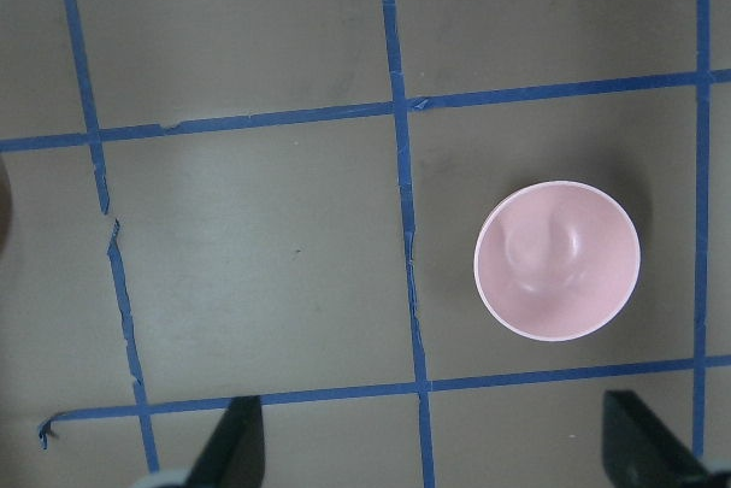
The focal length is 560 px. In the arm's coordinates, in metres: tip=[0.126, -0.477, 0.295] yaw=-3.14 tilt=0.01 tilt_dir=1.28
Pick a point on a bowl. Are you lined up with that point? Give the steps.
Bowl: pixel (558, 245)
Going straight down, the gripper lands at: (406, 234)
Error right in the image: about 0.122 m
Error up in the image: about -0.011 m
Image right, in the arm's axes = (cos(yaw), sin(yaw)) = (cos(-3.14), sin(-3.14)) = (-1.000, -0.002)
Image up, in the arm's axes = (-sin(yaw), cos(yaw)) = (0.002, -1.000)
Move = error right * image right + error up * image up = 0.122 * (-1.000, -0.002) + (-0.011) * (0.002, -1.000) = (-0.122, 0.011) m
Goal = tip + move = (0.126, -0.477) + (-0.122, 0.011) = (0.004, -0.466) m
Length of the move = sqrt((-0.122)^2 + 0.011^2) = 0.122 m
Lined up (within 0.02 m)? 0.122 >= 0.02, so no
